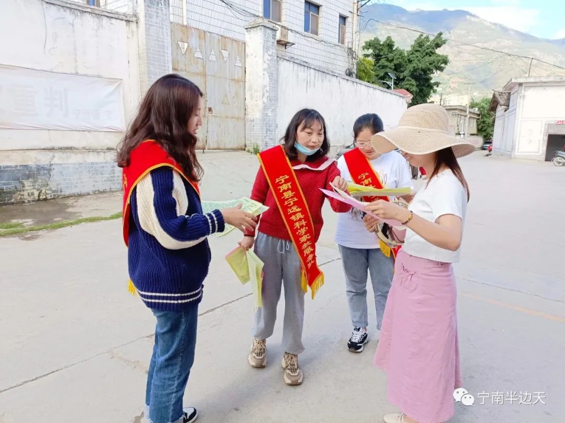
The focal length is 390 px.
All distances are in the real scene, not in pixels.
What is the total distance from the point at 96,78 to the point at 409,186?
6131mm

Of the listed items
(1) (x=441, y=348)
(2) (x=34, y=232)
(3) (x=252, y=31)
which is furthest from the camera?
(3) (x=252, y=31)

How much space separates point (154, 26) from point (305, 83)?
16.5 feet

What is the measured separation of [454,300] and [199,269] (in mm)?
1025

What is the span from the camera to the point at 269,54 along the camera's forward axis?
9.71 metres

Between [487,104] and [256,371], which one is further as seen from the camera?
[487,104]

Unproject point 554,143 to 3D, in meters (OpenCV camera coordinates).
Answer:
(14.99, -3.77, 21.58)

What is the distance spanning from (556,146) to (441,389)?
25.1 m

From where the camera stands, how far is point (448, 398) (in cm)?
158

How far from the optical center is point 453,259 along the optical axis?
1.54 meters

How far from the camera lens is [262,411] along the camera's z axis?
189 centimetres

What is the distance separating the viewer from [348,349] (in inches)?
96.1

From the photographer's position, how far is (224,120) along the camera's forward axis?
9.46m

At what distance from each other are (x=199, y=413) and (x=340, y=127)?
12.0m

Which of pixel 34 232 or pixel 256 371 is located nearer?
pixel 256 371

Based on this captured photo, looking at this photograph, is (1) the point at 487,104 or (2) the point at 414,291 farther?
(1) the point at 487,104

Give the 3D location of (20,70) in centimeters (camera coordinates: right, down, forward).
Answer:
(-383, -206, 570)

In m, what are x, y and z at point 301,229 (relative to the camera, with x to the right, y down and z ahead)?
(0.10, 0.10, 2.06)

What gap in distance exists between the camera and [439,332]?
60.1 inches

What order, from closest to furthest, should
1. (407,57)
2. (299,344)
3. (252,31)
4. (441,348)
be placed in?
(441,348) < (299,344) < (252,31) < (407,57)

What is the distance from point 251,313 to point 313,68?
984 cm

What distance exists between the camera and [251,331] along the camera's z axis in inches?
89.5

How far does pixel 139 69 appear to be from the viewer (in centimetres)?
717
